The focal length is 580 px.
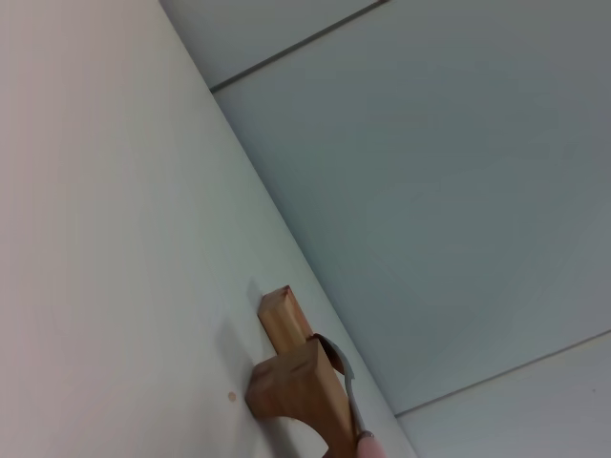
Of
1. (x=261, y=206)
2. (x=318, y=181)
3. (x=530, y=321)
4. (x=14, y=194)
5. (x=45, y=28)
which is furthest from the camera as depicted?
(x=530, y=321)

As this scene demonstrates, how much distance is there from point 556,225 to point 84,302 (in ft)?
1.599

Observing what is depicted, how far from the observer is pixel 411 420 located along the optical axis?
2.093 feet

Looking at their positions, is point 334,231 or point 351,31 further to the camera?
point 334,231

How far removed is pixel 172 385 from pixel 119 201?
0.201ft

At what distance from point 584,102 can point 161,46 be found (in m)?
0.341

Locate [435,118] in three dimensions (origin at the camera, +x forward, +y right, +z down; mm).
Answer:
(477, 112, -92)

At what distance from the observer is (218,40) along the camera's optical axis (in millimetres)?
436

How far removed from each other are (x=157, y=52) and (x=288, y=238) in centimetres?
20.4

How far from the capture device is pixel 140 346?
0.511 ft

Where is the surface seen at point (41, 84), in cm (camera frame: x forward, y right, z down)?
(17.1, -7.5, -4.3)

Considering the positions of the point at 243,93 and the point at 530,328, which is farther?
the point at 530,328

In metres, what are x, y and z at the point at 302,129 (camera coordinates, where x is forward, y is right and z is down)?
(0.473, 0.003, -0.083)

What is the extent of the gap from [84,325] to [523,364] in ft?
1.865

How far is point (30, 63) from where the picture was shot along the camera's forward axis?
0.171 m

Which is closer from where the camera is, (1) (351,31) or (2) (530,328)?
(1) (351,31)

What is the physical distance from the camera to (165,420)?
15.1 cm

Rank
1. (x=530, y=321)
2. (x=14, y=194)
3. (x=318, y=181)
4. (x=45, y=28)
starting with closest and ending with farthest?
(x=14, y=194), (x=45, y=28), (x=318, y=181), (x=530, y=321)

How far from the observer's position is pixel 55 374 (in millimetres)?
118

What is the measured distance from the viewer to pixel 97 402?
0.415 feet

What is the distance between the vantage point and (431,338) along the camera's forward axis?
1.922 ft

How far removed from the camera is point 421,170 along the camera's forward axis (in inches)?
19.60

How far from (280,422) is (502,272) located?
375 millimetres
